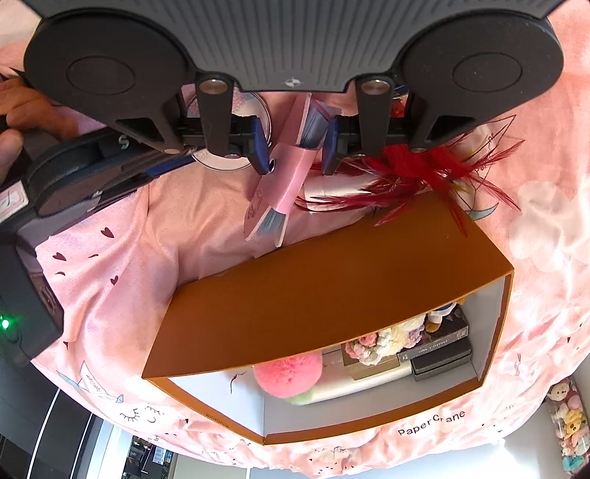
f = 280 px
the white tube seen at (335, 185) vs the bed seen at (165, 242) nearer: The white tube
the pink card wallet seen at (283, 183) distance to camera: 153 mm
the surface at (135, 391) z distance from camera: 268 mm
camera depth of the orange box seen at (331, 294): 186 mm
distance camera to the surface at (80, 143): 84 mm
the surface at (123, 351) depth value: 240 mm
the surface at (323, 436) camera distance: 276 mm
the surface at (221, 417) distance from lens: 255 mm
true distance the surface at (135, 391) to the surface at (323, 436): 248 mm
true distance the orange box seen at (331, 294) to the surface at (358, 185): 78 mm
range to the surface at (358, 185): 189 mm
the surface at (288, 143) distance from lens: 150 mm
